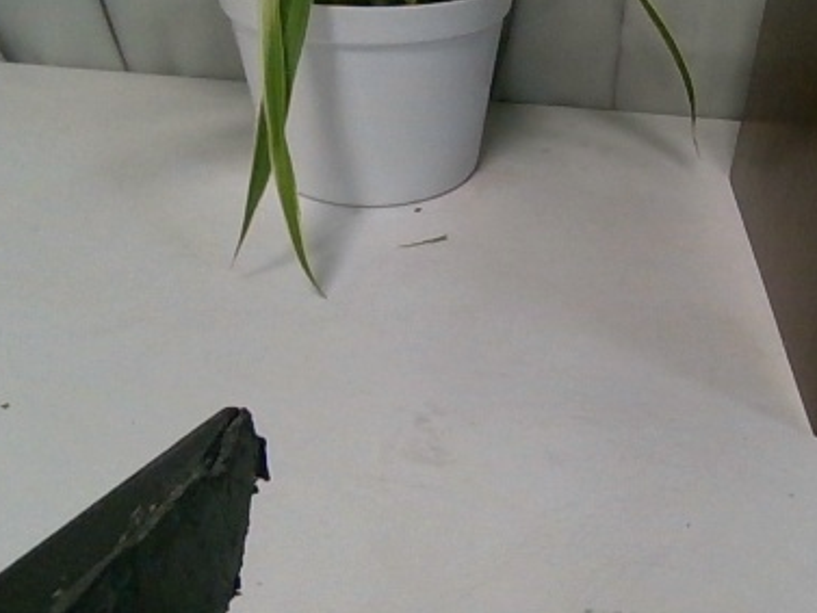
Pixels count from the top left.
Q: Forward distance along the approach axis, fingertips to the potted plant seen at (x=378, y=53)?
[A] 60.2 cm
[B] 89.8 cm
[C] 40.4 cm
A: [C] 40.4 cm
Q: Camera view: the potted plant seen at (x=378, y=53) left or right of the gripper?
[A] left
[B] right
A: [A] left
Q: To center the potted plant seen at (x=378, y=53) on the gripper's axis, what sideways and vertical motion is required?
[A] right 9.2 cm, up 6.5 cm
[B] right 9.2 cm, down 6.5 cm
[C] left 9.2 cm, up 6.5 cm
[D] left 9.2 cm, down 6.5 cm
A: [D] left 9.2 cm, down 6.5 cm
